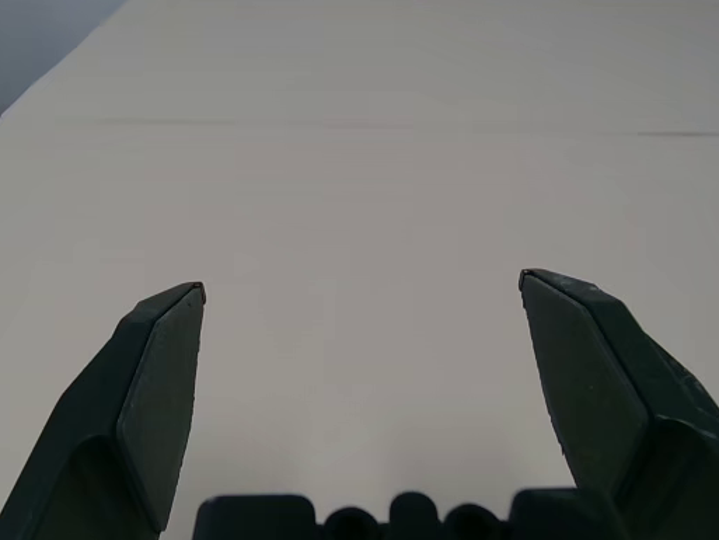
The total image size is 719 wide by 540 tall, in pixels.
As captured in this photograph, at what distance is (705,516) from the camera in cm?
7.1

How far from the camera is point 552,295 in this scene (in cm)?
11.0

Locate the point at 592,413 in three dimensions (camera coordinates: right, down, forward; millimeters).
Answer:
(38, 24, 93)

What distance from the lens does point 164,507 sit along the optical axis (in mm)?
89

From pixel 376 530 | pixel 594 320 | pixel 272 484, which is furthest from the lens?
pixel 272 484

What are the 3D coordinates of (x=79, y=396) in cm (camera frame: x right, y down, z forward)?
(-4.2, 1.9, 8.0)

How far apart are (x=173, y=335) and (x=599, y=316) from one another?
7.6 cm

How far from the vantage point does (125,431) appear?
0.076m

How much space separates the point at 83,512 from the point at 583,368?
81mm

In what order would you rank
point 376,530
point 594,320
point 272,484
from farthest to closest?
point 272,484 → point 594,320 → point 376,530

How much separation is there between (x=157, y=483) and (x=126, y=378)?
18 mm

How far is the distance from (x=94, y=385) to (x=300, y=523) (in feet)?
0.138

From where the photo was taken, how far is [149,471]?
8.4cm

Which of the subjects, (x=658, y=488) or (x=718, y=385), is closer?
(x=658, y=488)

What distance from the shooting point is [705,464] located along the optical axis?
0.236 feet

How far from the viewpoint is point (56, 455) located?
2.77 inches

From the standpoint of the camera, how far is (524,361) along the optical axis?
0.836ft

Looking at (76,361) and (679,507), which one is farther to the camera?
(76,361)

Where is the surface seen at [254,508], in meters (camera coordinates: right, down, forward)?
(-0.012, 0.027, 0.062)

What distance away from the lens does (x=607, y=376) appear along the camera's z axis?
0.088 m

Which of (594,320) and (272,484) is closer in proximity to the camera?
(594,320)

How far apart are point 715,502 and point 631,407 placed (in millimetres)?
15
